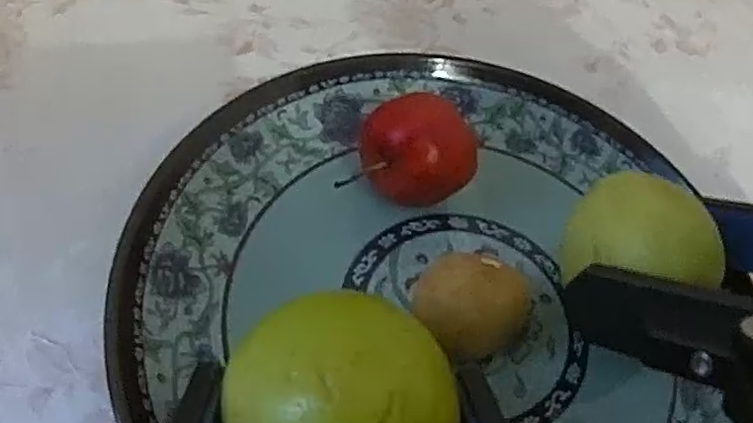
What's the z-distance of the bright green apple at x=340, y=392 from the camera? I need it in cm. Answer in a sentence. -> The bright green apple at x=340, y=392 is at a depth of 9 centimetres.
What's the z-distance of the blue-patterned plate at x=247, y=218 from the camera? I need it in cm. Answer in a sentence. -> The blue-patterned plate at x=247, y=218 is at a depth of 16 centimetres.
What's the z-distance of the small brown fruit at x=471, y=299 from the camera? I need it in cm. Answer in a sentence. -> The small brown fruit at x=471, y=299 is at a depth of 13 centimetres.
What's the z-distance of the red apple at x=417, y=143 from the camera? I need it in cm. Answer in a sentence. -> The red apple at x=417, y=143 is at a depth of 15 centimetres.
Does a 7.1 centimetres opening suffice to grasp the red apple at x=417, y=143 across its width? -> Yes.
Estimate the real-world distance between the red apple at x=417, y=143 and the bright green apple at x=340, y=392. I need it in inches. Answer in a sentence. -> The 3D distance between the red apple at x=417, y=143 and the bright green apple at x=340, y=392 comes to 3 inches.
